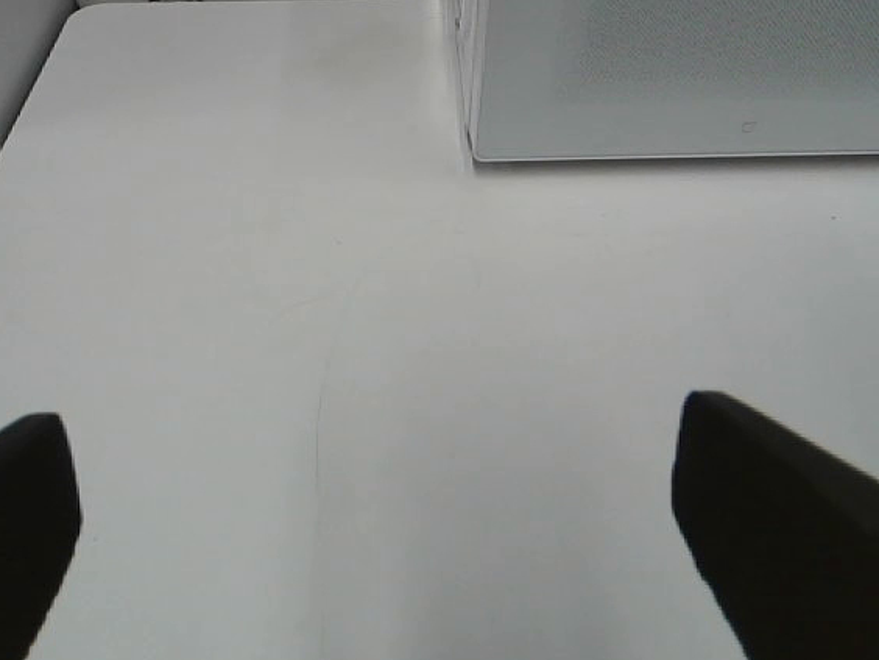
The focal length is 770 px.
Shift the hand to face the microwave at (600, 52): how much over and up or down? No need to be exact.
right: 14cm, up: 4cm

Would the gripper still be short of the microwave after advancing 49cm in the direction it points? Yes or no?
no

